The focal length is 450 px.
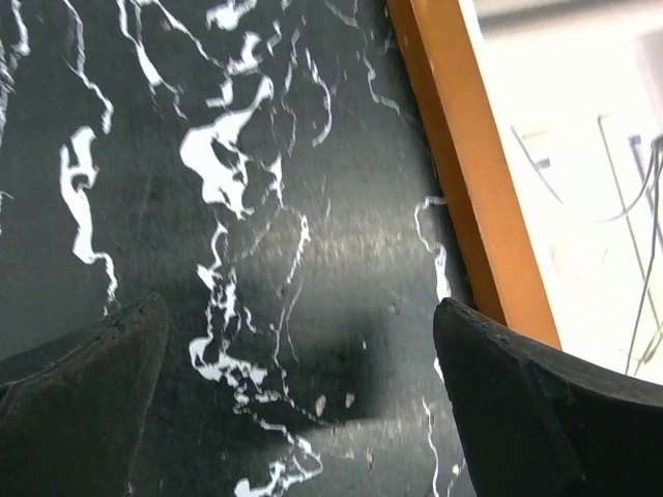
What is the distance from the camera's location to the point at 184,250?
0.563ft

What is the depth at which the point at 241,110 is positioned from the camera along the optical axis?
18.1 cm

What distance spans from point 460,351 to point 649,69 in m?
0.17

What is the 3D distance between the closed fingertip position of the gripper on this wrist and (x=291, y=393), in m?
0.05

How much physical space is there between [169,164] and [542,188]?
152 mm

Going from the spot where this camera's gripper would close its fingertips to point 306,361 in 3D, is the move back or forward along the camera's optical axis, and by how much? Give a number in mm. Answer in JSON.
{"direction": "forward", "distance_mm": 27}

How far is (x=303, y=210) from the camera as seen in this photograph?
18.2 cm

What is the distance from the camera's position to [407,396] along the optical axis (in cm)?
18.2

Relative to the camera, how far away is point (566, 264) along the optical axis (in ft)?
0.62

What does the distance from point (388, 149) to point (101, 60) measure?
0.12 meters

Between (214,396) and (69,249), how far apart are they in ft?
0.26

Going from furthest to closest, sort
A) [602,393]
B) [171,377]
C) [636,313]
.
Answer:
[636,313]
[171,377]
[602,393]

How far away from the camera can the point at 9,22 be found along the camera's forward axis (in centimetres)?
16.7

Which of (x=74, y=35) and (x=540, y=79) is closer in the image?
(x=74, y=35)

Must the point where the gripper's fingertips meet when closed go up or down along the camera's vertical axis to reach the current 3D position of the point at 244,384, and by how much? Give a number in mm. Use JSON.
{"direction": "down", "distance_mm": 33}

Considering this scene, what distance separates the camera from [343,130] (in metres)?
0.19

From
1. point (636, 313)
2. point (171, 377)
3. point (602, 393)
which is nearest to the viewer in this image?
point (602, 393)

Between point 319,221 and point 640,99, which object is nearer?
point 319,221

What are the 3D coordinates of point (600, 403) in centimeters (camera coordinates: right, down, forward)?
(4.0, 2.3, 6.9)

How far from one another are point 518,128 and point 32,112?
19.5 centimetres

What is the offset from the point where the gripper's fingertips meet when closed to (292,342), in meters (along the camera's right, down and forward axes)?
(-0.005, 0.018, 0.027)

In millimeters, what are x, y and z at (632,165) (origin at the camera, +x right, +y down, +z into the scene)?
(130, -36, 199)

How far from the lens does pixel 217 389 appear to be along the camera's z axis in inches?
6.65

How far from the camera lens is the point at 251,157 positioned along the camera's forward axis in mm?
180

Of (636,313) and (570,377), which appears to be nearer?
(570,377)

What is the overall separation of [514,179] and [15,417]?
17.3cm

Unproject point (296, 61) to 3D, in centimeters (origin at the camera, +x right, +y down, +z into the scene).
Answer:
(-1.5, -7.8, 18.7)
